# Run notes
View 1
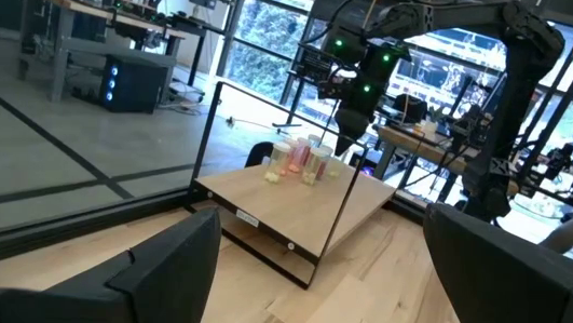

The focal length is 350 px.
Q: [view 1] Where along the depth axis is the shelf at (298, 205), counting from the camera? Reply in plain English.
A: Estimated at 0.51 meters.
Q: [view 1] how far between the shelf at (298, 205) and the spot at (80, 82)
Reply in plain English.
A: The distance is about 3.19 meters.
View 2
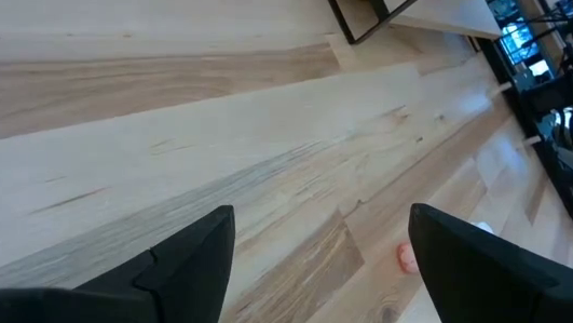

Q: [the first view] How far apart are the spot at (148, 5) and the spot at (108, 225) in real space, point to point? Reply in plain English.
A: That's roughly 3.08 meters.
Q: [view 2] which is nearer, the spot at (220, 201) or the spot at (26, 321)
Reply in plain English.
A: The spot at (26, 321) sits closer.
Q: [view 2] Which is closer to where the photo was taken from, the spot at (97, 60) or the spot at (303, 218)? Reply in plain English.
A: Looks like the spot at (97, 60).
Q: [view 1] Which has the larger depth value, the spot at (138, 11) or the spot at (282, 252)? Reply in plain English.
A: I think the spot at (138, 11).
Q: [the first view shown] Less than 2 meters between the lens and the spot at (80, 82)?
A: No.
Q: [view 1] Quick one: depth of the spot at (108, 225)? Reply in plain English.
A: 0.40 meters from the camera.
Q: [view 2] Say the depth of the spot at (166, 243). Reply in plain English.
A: Roughly 0.08 meters.
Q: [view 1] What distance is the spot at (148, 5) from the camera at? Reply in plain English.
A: Looks like 2.96 meters.
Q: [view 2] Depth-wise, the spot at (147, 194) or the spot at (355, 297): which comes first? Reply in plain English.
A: The nearer one is the spot at (147, 194).
